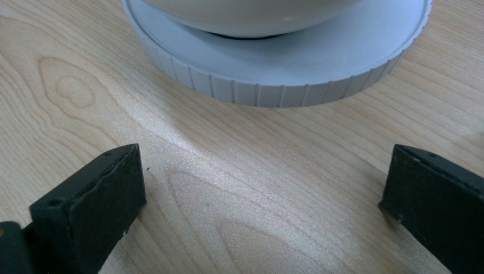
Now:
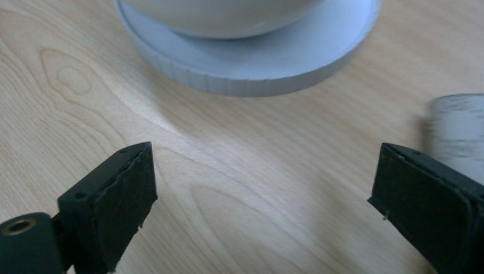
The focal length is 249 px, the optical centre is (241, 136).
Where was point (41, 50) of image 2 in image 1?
[40, 59]
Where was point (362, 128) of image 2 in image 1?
[426, 143]
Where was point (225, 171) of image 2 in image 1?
[259, 201]
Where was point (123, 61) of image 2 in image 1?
[133, 68]
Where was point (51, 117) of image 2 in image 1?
[47, 135]
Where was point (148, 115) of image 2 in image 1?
[162, 132]
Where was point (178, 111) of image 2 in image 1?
[198, 125]
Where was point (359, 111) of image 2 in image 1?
[419, 122]
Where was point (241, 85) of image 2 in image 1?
[275, 92]
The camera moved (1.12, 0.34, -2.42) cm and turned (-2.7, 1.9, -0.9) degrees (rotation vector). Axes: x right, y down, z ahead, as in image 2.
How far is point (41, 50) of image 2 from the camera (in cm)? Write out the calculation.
Same point in image 1: (40, 59)
Lens distortion: small
With the camera's turn undone = (40, 59) rotated by (2.7, -1.9, 0.9) degrees = (24, 40)
Shift in x = 24 − 41 = -17 px
Pixels from centre = 24 − 241 = -217 px
Depth = (focal length × move right − pixels from centre × move ahead) / shift = (249 × 1.12 − (-217) × (-2.42)) / (-17) = (278.88 − 525.14) / (-17) = -246.26 / (-17) = 14.5 cm
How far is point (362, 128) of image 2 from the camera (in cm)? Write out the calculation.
Same point in image 1: (426, 143)
Lens distortion: small
With the camera's turn undone = (426, 143) rotated by (2.7, -1.9, 0.9) degrees = (413, 134)
Shift in x = 413 − 362 = 51 px
Pixels from centre = 413 − 241 = 172 px
Depth = (focal length × move right − pixels from centre × move ahead) / shift = (249 × 1.12 − 172 × (-2.42)) / 51 = (278.88 − (-416.24)) / 51 = 695.12 / 51 = 13.6 cm
